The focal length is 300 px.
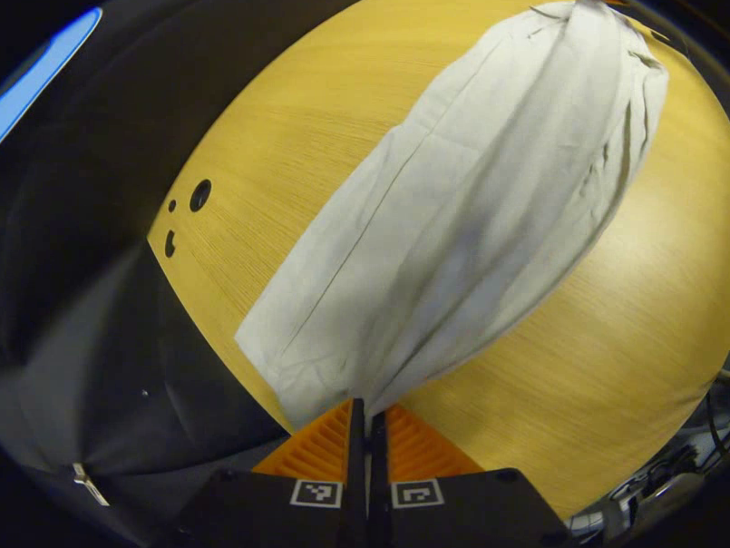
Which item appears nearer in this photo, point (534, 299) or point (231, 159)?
point (534, 299)

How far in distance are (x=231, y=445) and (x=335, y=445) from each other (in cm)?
51.7

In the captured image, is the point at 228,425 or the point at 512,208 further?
the point at 228,425

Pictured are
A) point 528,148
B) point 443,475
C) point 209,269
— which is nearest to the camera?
point 443,475

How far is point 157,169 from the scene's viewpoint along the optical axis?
38.3 centimetres

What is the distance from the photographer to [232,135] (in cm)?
38.6

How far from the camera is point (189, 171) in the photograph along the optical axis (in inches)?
16.56

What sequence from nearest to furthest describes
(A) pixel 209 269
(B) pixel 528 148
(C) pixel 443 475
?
1. (C) pixel 443 475
2. (B) pixel 528 148
3. (A) pixel 209 269

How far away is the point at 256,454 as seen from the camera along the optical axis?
0.43 metres

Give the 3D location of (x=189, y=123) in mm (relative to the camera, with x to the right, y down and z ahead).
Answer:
(-306, -298, 375)

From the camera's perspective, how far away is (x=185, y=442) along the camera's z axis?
0.37 m

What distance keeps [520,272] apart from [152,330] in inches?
23.29

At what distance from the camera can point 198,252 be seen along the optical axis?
351 mm

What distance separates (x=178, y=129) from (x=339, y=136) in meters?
0.32

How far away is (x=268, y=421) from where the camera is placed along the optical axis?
1.667 ft

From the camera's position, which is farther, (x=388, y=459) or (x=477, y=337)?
(x=477, y=337)

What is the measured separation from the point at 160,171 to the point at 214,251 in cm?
25.4

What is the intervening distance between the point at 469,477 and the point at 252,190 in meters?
0.36

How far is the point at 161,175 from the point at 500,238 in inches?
21.39

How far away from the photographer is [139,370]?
0.39 meters

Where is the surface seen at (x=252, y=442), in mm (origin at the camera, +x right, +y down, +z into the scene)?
(-224, 377, 453)

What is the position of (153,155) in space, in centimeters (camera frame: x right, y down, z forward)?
(-36.0, -22.9, 35.7)

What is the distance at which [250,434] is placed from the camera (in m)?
0.46
